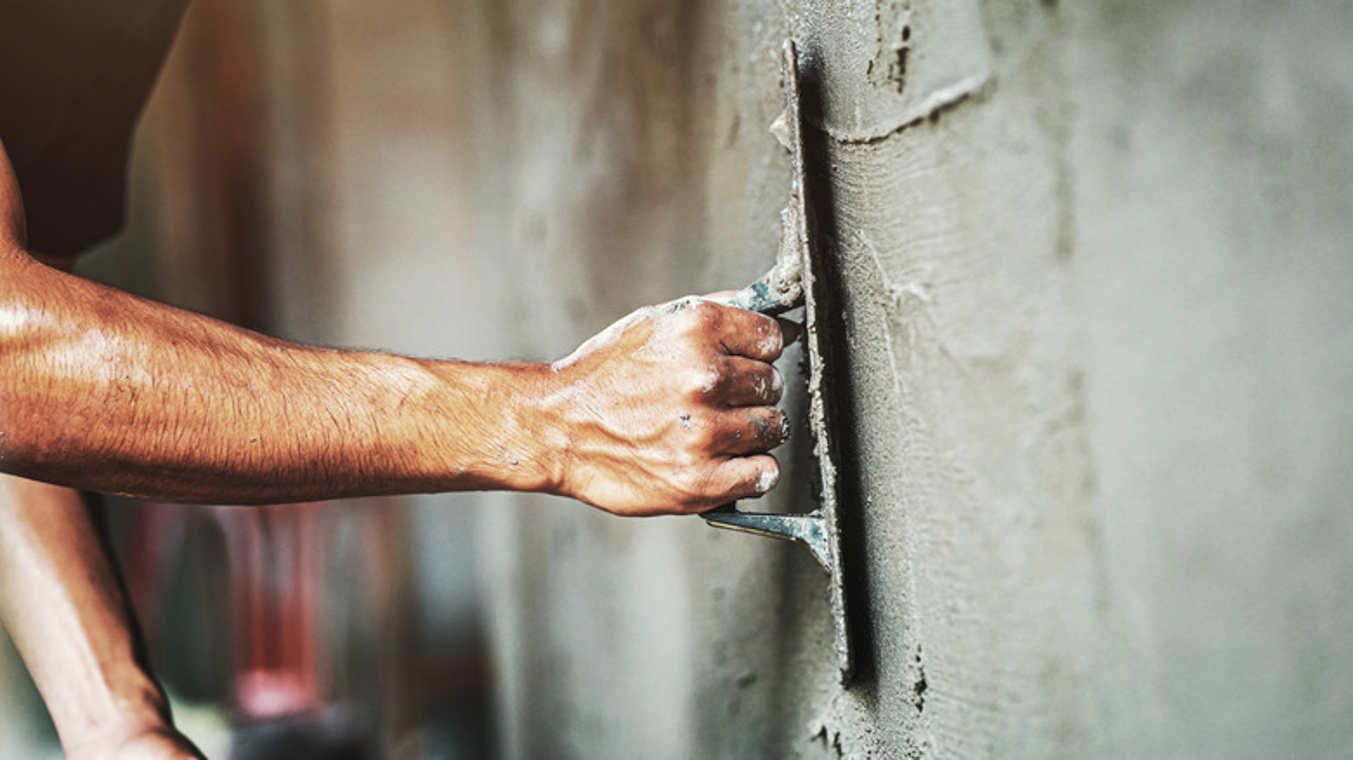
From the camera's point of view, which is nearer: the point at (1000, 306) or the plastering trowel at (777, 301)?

The point at (1000, 306)

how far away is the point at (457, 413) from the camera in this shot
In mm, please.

~556 mm

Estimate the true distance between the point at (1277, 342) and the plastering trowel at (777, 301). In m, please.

~0.221 m

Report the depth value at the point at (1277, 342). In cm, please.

~36.2 cm

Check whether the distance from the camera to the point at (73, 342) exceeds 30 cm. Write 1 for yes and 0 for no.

1

